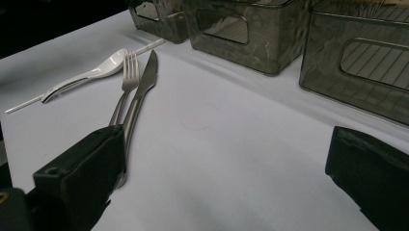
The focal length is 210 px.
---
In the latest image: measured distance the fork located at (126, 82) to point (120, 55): 2.3in
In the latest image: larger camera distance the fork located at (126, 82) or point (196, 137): the fork located at (126, 82)
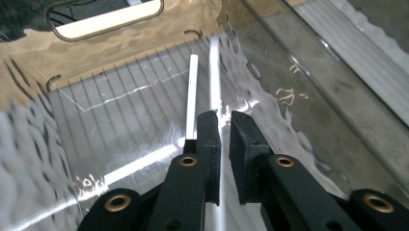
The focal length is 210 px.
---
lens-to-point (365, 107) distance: 4.6in
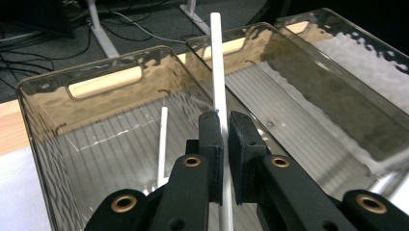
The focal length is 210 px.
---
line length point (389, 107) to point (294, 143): 4.7in
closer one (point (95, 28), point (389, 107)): point (389, 107)
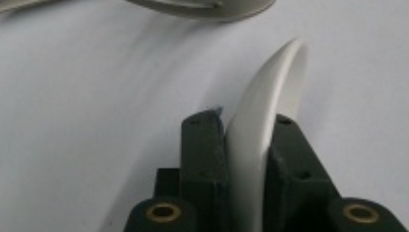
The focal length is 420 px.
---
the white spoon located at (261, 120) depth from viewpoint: 3.7in
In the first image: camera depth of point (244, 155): 6.8in
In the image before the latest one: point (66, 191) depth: 7.3in
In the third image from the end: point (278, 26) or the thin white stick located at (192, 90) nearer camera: point (278, 26)
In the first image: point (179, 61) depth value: 11.9in
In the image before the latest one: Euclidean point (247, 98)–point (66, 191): 10.1in
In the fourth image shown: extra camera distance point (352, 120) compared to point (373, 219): 2.4in
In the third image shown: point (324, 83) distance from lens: 11.5in
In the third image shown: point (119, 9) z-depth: 62.0in
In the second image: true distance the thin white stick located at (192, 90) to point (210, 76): 1.0in
